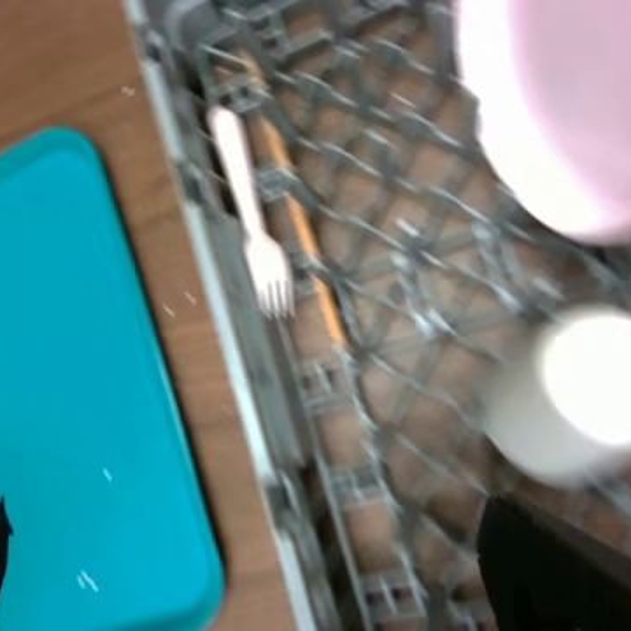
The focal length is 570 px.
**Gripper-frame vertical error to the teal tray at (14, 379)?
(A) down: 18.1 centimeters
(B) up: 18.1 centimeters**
(A) down: 18.1 centimeters

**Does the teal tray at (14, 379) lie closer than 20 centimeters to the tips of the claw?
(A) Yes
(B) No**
(B) No

